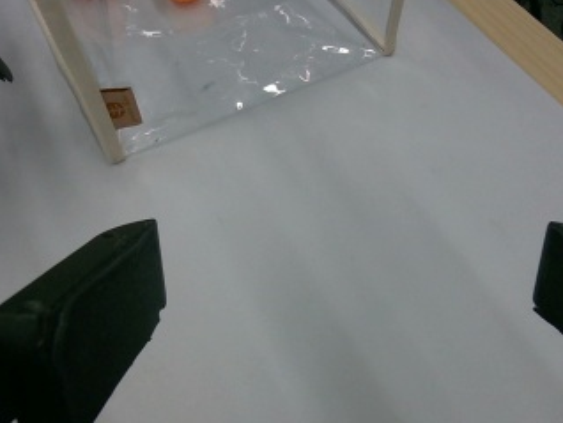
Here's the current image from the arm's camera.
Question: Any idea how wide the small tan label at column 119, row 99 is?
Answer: 1.7cm

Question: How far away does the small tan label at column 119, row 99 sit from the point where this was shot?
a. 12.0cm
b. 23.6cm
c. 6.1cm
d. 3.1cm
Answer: b.

